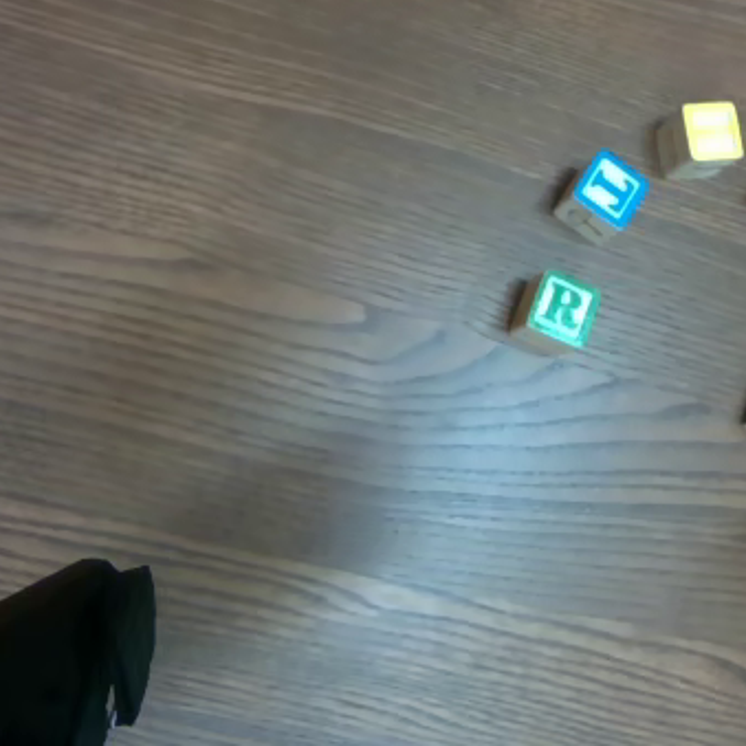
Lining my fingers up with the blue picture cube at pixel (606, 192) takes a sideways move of 2.6 inches right.
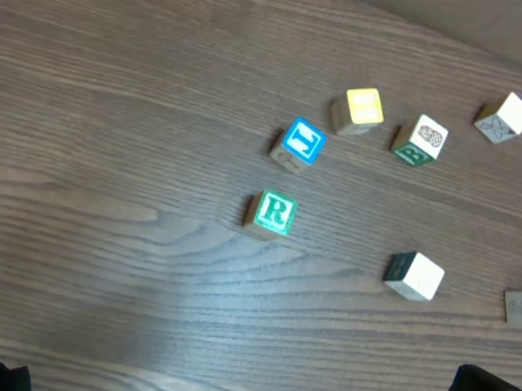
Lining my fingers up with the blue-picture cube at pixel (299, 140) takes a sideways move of 2.5 inches right.
